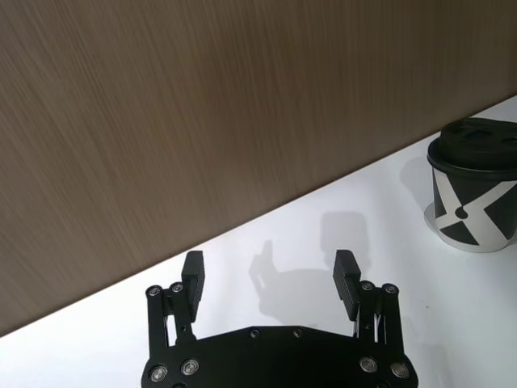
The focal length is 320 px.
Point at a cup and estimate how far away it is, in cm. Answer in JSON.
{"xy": [472, 155], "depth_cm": 24.7}
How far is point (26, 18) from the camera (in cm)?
25.0
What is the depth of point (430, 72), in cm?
47.8
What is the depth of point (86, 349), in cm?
27.3
